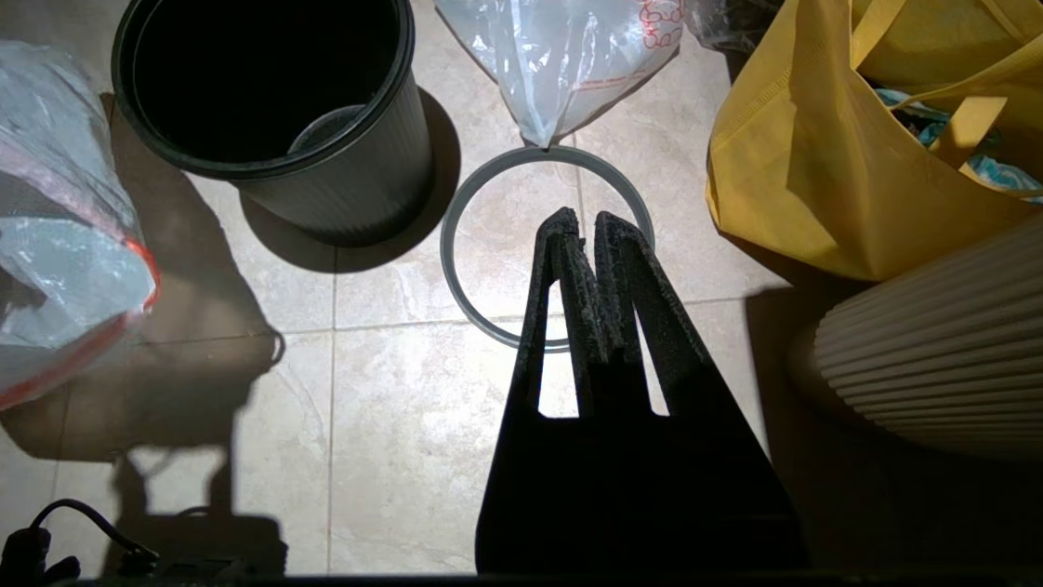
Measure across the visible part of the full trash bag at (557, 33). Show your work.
Physical size ≈ 29.6 cm
Edge pixels: (452, 33), (681, 33)
Size in the image = 681 - 452 = 229 px
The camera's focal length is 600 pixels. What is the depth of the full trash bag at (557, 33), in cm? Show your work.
Depth = focal length · physical size / size in the image = 600 · 29.6 / 229 = 77.6 cm
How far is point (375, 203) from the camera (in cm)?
65.5
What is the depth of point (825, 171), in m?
0.542
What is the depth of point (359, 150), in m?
0.566
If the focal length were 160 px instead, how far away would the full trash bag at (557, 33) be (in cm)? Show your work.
Depth = focal length · physical size / size in the image = 160 · 29.6 / 229 = 20.7 cm
